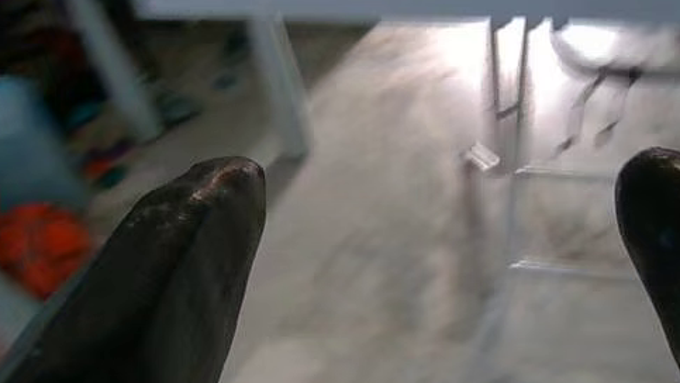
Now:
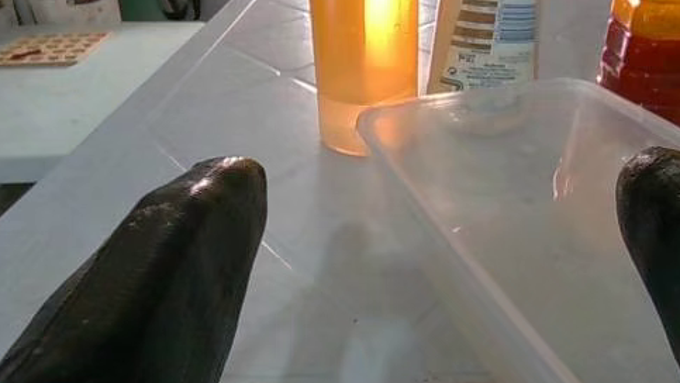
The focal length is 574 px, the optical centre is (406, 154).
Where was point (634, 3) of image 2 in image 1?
out of view
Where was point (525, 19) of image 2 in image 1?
out of view
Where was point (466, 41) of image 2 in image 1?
out of view
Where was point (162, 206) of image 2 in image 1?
on the gripper
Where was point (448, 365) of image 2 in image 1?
out of view
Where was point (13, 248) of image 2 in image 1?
out of view
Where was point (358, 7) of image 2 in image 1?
out of view
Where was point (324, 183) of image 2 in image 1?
out of view
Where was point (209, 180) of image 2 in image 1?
on the gripper
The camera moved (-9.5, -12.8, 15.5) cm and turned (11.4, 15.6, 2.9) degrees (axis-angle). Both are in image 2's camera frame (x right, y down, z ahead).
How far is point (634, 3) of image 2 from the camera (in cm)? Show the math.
Same point in image 1: out of view, so can't triangulate
Estimated depth ≈ 28.8 cm
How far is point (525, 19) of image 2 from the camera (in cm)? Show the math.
Same point in image 1: out of view, so can't triangulate
Estimated depth ≈ 28.3 cm
